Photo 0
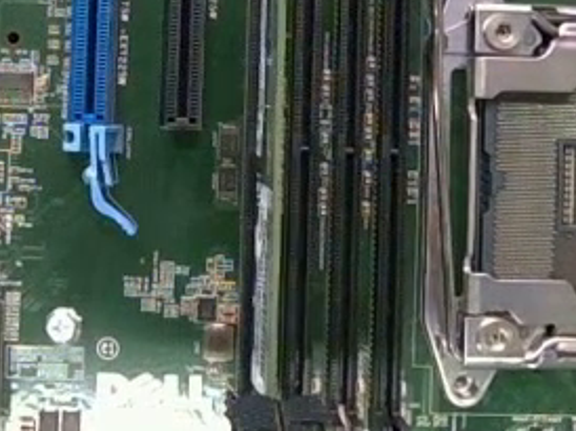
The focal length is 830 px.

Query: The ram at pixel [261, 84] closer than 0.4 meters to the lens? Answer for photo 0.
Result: yes
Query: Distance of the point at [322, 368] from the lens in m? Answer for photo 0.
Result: 0.197 meters
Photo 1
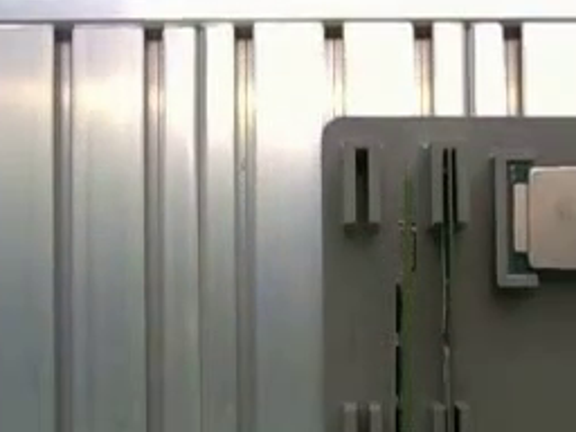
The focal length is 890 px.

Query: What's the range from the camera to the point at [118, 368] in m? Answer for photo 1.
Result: 0.387 meters
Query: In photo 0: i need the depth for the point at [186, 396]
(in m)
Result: 0.196 meters
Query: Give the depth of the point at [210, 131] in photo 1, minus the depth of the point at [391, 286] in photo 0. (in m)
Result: 0.204 meters
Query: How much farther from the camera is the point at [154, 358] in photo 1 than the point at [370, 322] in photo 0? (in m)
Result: 0.190 meters
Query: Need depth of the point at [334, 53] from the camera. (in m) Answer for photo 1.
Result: 0.406 meters
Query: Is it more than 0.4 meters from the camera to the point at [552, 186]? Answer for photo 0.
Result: no
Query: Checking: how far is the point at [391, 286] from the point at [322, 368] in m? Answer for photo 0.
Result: 0.025 meters
